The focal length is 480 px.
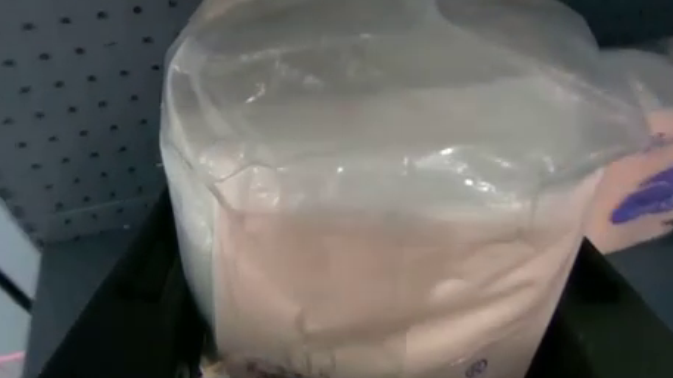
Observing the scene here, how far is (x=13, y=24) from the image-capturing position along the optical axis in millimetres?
327

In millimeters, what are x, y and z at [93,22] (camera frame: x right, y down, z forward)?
(-179, -123, 340)

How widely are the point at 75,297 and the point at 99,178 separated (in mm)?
116

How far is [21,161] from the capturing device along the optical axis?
407 millimetres

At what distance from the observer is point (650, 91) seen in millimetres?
331

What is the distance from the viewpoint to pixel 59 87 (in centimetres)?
36.9

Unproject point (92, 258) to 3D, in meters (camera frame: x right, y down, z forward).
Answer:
(-0.248, 0.070, 0.475)

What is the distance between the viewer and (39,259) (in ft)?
1.653

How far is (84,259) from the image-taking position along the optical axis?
473mm

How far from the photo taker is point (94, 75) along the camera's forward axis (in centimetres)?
36.9

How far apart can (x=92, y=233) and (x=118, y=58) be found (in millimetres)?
211

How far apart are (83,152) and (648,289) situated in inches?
20.52

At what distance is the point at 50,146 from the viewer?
404 mm

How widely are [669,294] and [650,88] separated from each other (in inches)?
8.43

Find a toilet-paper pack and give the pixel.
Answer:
(386, 183)
